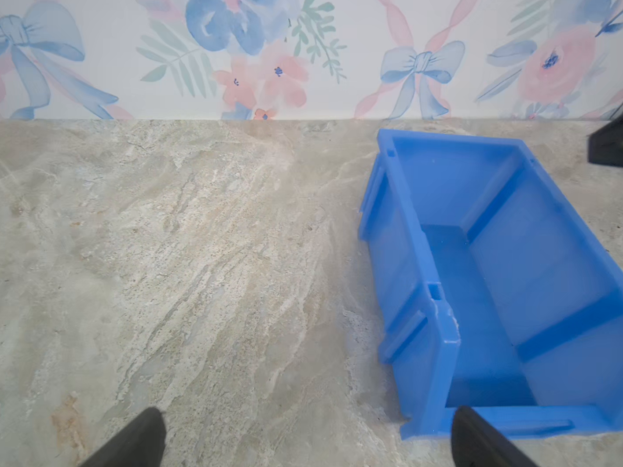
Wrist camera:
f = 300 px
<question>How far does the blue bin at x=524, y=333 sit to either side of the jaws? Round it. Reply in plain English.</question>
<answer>About 0.20 m right, I think.</answer>
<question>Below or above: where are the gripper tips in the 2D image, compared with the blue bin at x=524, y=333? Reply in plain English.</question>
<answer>In the 2D image, the gripper tips are below the blue bin at x=524, y=333.</answer>
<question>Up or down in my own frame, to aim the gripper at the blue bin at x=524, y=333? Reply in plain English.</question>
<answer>It's down.</answer>
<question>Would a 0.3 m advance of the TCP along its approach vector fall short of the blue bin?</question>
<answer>No.</answer>
